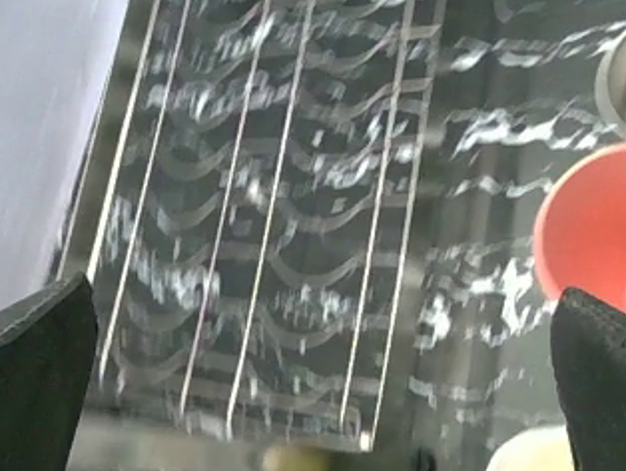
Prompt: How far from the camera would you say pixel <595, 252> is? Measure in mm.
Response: 392 mm.

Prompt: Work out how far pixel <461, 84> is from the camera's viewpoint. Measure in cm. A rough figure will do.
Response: It's 53 cm away.

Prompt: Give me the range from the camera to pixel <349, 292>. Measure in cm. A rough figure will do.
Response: Roughly 54 cm.

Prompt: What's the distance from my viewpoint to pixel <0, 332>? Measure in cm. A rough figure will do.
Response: 12 cm, roughly.

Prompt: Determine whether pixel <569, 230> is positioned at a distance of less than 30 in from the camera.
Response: yep

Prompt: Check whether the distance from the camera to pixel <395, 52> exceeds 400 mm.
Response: yep

